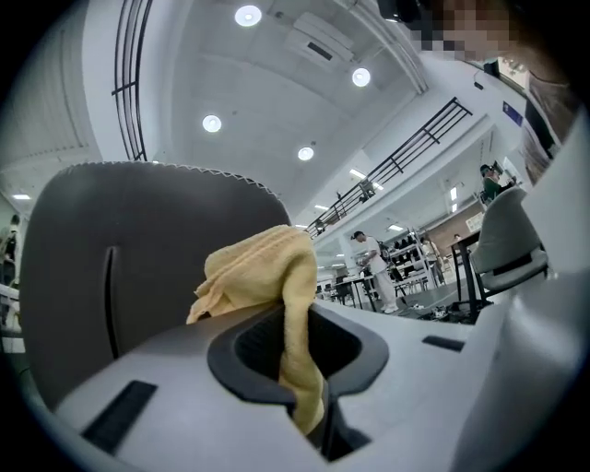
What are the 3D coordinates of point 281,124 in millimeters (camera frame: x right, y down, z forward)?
(-410, -3818, 4116)

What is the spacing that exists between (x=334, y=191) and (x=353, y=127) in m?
3.437

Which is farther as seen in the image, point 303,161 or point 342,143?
point 303,161

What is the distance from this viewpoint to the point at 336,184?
6.748m

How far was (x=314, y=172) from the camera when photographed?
20.639ft

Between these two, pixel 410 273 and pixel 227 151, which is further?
pixel 227 151

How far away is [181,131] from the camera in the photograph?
3.213 metres

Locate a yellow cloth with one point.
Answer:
[259,268]

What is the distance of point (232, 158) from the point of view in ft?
16.709

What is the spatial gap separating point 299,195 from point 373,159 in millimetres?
4330

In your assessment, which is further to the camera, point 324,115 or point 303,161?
point 303,161

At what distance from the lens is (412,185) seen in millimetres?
2717

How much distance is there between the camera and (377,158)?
4.358m

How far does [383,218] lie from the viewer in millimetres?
4050

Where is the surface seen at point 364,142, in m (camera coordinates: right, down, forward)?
(2.658, -3.432, 4.314)

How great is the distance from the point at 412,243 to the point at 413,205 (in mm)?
1553

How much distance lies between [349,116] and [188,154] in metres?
6.295

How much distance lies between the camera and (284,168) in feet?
19.662
